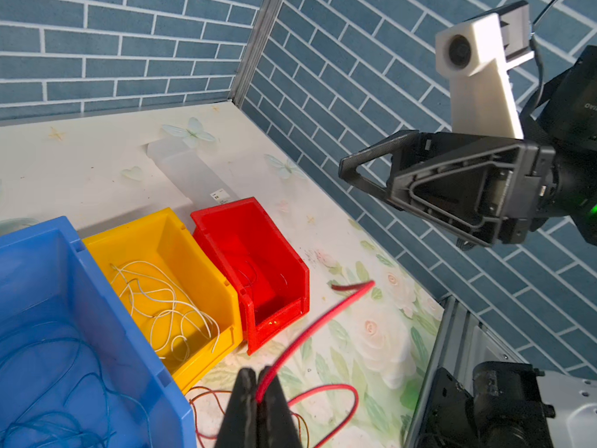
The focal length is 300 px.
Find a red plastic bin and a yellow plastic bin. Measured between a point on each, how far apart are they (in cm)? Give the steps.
Red plastic bin: pixel (238, 236), depth ≈ 49.2 cm
Yellow plastic bin: pixel (156, 240), depth ≈ 39.7 cm
Gap across the image ≈ 10.4 cm
Depth gap = 49.2 - 39.7 = 9.5 cm
Straight-line distance = √(gap across the image² + depth gap²) = √(10.4² + 9.5²) = 14.1 cm
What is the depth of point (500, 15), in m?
0.181
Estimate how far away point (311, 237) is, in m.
0.586
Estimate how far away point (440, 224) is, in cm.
18.5
